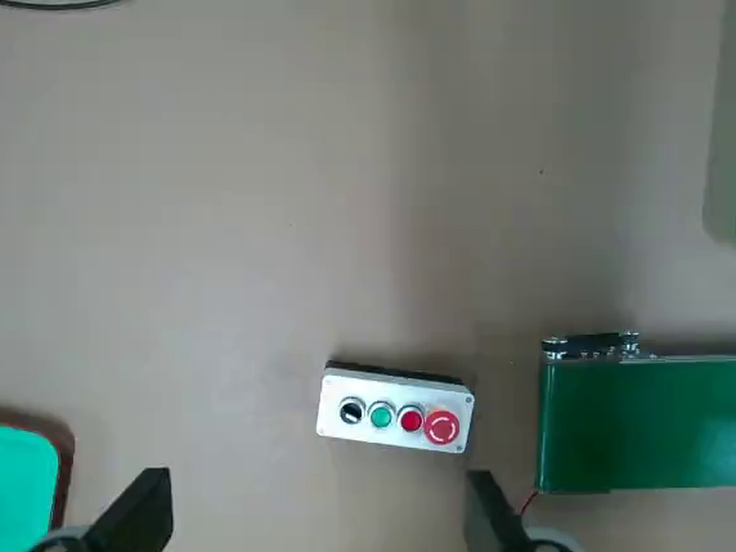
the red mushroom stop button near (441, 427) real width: 0.04 m
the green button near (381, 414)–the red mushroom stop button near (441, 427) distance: 0.07 m
